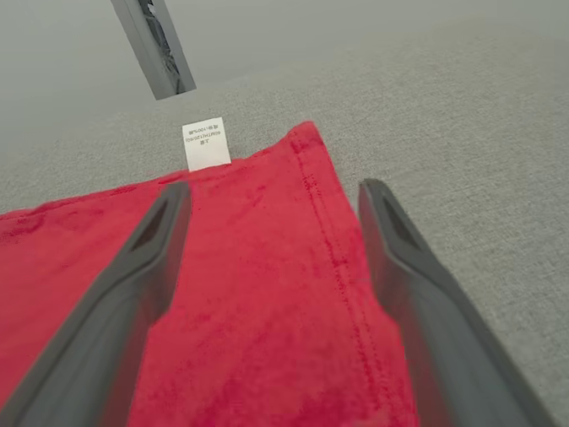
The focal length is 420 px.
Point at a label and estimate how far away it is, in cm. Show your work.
Position in the image: (205, 143)
Edges: (200, 121), (210, 166)
Apparent span = sqrt((210 - 200)^2 + (166 - 121)^2) = 46 px
True span: about 2.8 cm
Distance from the camera = focal length * true span / apparent span = 420 * 2.8 / 46 = 25.6 cm
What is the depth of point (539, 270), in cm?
16.2
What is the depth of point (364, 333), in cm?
14.8
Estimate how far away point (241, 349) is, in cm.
15.3
